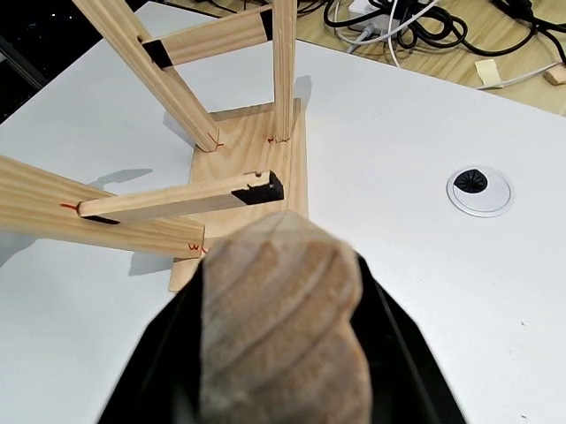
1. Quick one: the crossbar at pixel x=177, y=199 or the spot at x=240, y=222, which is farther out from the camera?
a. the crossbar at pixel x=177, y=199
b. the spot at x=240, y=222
b
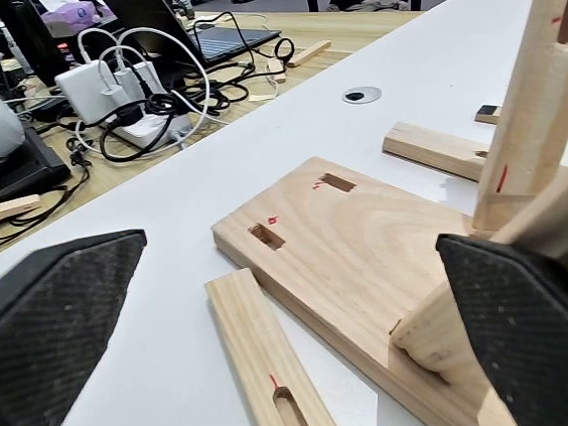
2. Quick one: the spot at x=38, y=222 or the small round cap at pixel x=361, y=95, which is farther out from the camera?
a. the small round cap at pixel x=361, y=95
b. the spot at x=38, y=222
a
